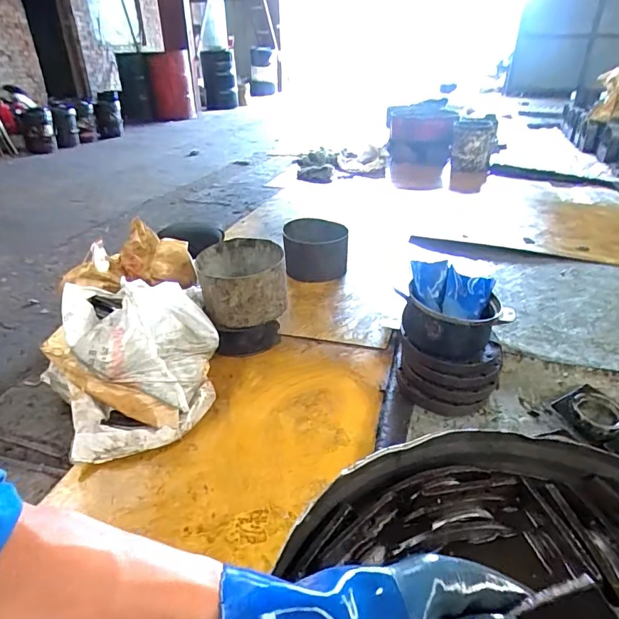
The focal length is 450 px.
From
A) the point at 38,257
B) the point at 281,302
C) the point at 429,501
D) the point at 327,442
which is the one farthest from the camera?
the point at 38,257

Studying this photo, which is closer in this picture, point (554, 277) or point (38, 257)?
point (554, 277)

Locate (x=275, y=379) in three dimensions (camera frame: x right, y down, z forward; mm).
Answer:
(-104, 217, 1399)

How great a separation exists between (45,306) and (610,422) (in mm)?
1855

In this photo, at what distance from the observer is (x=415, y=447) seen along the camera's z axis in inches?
23.61

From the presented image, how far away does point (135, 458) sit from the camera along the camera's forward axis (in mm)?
1124

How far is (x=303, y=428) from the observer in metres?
1.20

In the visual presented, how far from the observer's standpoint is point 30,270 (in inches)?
77.32

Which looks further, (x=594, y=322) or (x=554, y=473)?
(x=594, y=322)

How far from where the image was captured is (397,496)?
0.58 meters

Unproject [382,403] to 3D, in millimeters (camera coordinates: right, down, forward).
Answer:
(202, 261, 1254)

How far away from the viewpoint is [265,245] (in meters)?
1.52

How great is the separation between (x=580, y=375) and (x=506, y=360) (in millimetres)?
189

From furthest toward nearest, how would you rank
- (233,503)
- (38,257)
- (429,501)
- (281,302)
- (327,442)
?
1. (38,257)
2. (281,302)
3. (327,442)
4. (233,503)
5. (429,501)

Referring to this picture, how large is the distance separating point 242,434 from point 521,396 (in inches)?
29.52

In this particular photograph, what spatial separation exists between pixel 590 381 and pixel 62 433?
4.617ft

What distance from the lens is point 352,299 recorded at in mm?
1760

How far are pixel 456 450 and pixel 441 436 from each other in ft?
0.12

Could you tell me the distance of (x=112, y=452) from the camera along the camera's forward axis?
3.636 ft

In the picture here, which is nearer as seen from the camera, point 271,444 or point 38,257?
point 271,444

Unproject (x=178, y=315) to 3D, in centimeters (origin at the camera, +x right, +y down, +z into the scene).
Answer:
(-38.9, 1.8, 135.1)

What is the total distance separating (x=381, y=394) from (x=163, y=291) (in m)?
0.71

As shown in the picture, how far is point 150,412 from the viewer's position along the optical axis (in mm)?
1195
